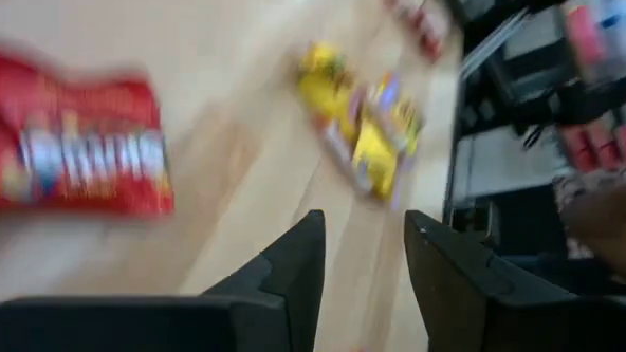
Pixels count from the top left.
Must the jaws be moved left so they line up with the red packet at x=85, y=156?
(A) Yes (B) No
A

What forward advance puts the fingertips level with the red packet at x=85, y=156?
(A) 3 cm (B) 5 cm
A

